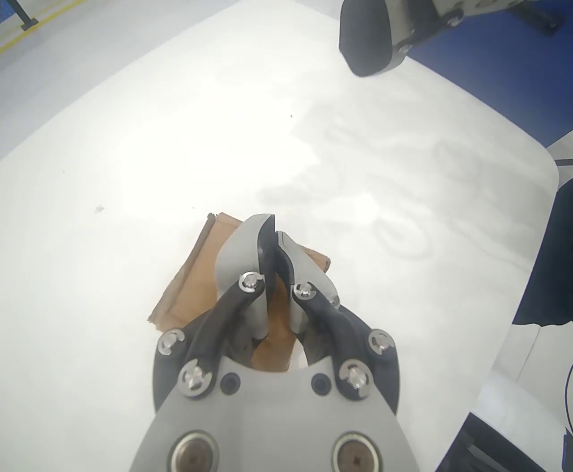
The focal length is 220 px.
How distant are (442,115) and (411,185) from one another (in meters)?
0.134

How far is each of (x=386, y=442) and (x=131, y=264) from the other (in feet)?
0.807

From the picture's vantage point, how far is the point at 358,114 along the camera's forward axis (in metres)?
0.281

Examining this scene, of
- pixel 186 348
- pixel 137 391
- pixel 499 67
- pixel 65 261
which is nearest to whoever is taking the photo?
pixel 186 348

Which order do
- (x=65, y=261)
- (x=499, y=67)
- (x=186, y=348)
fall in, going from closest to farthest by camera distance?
(x=186, y=348), (x=65, y=261), (x=499, y=67)

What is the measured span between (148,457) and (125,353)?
194 mm

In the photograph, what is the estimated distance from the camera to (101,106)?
28.1 centimetres

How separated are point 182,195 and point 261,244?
173mm

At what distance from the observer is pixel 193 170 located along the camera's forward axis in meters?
0.252

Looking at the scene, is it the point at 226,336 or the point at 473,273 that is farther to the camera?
the point at 473,273

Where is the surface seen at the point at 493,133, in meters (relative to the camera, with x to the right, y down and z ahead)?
(0.304, -0.145, 0.278)

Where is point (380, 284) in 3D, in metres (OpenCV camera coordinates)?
(0.102, 0.049, 0.213)

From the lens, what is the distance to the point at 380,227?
232mm

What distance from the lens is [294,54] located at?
1.040 ft

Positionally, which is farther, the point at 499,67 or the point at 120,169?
the point at 499,67

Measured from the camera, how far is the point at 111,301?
0.204m

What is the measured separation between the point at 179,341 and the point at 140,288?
17.3cm

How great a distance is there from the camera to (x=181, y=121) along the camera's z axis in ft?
0.901

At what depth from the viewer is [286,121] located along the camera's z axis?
0.275 metres

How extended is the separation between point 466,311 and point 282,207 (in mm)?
217

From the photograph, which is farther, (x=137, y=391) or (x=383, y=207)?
(x=383, y=207)

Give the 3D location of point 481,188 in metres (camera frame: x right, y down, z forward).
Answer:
(0.250, -0.058, 0.250)

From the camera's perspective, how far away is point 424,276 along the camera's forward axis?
0.216m
